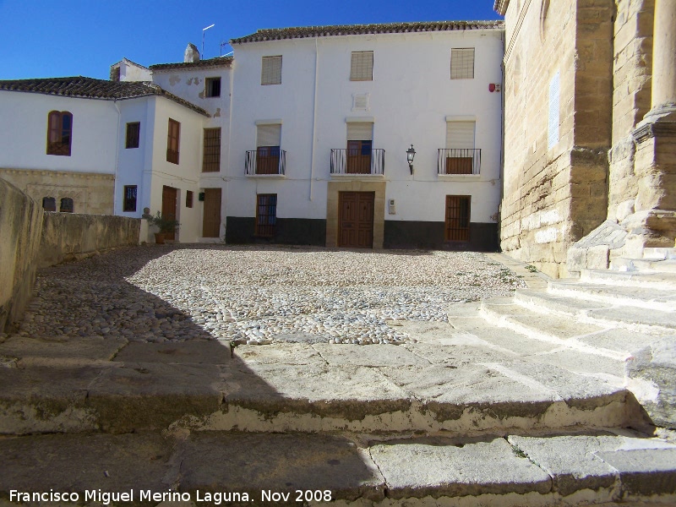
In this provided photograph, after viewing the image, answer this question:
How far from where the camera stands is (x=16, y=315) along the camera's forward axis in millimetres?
3459

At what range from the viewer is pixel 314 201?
1769 centimetres

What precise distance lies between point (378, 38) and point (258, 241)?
8506mm

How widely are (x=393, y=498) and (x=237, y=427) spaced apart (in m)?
0.68

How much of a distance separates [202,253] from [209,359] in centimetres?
838

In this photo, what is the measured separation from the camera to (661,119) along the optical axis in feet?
16.6

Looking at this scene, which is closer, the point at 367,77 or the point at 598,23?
the point at 598,23

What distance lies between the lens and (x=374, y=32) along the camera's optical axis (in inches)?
668

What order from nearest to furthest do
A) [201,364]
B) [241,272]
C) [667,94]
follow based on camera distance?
[201,364]
[667,94]
[241,272]

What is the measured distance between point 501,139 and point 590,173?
10.4m

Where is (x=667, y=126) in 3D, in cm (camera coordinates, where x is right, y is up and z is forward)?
(348, 134, 505)

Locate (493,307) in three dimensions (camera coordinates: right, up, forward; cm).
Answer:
(143, -49, 441)

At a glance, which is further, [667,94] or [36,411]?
[667,94]

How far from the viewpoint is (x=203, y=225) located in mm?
19203

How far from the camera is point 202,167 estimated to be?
62.5 feet

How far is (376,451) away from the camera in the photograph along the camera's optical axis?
175cm

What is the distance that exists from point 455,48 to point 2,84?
17232 mm

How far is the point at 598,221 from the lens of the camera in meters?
6.37

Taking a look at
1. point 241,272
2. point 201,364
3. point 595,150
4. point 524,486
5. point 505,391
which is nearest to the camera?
point 524,486

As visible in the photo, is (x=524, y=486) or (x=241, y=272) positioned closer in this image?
(x=524, y=486)

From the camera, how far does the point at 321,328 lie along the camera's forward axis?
3900mm

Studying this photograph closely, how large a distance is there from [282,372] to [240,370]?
0.23 meters

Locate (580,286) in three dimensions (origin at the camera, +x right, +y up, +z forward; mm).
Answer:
(2192, -294, 4320)
